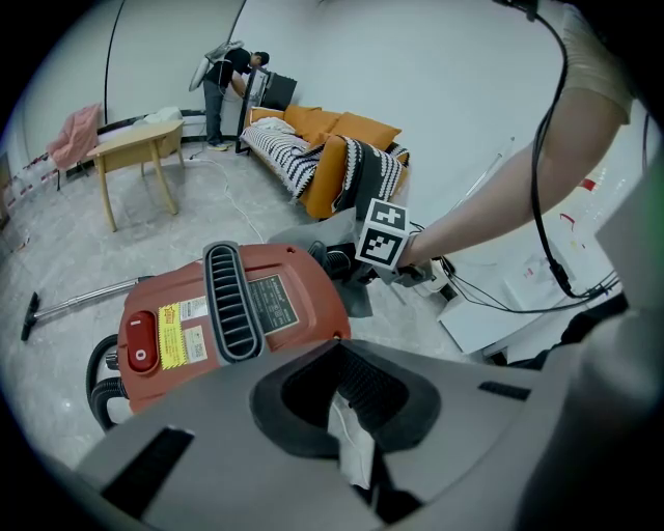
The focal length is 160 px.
Input: How much distance lies between the surface at (367,278) and the surface at (344,158), point to point?
a. 113.1 cm
b. 78.9 cm
c. 55.0 cm
d. 38.4 cm
Output: c. 55.0 cm
Input: what depth is the sofa seen at (332,146) at
a. 54.8 cm
b. 25.1 cm
c. 262.4 cm
d. 119.9 cm
Output: a. 54.8 cm
Input: Is it the surface at (413,313) or the surface at (234,165) that's closer to the camera?
a. the surface at (413,313)
b. the surface at (234,165)
Output: a. the surface at (413,313)
